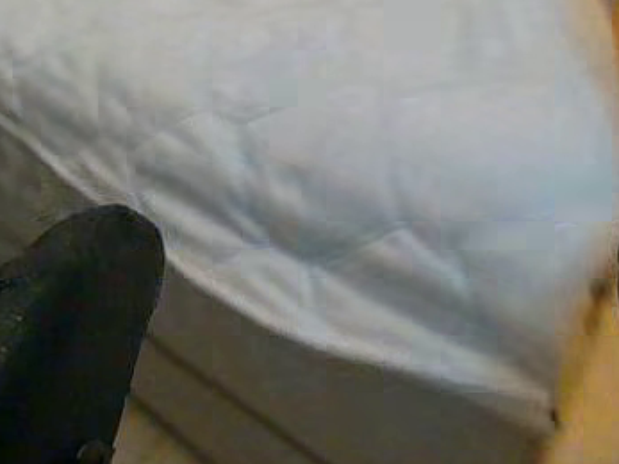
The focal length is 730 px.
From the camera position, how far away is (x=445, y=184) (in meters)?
0.392

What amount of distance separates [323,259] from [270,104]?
0.114 meters

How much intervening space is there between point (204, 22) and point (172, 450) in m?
0.614

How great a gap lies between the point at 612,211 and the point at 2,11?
0.612 metres

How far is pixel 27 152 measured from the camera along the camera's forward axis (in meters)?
0.709

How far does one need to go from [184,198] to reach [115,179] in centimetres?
8.7

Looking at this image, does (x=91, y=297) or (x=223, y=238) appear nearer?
(x=91, y=297)

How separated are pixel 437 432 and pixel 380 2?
0.296 meters

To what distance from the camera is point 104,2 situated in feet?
2.094

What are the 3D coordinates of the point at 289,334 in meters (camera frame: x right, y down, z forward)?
(-0.012, 0.062, 0.444)

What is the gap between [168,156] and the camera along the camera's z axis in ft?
1.739

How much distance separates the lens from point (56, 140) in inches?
24.61

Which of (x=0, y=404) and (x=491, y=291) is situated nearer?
(x=0, y=404)

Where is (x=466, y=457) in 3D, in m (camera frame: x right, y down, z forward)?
(0.094, 0.135, 0.436)

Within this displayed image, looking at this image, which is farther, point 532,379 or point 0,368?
point 532,379

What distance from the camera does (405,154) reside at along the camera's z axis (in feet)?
1.346

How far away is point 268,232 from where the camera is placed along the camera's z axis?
0.470 m

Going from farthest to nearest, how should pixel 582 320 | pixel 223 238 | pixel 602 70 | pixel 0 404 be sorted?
pixel 223 238, pixel 602 70, pixel 582 320, pixel 0 404

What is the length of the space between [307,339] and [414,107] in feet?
0.497

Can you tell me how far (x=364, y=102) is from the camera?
44.2 cm

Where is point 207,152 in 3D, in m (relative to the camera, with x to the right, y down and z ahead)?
(-0.070, -0.055, 0.502)

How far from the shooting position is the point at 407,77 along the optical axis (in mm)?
443

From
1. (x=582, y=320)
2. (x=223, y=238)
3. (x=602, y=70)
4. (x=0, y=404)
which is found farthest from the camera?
(x=223, y=238)
